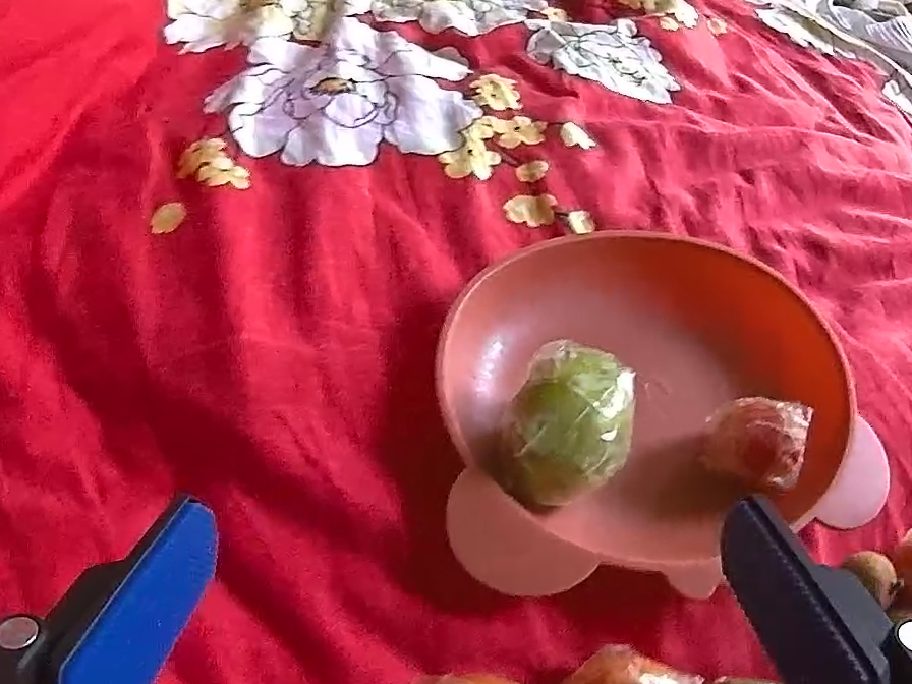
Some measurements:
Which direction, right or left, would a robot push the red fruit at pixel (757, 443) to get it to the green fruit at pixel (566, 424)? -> left
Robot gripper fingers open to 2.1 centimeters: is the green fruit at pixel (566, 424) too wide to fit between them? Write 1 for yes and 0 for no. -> 1
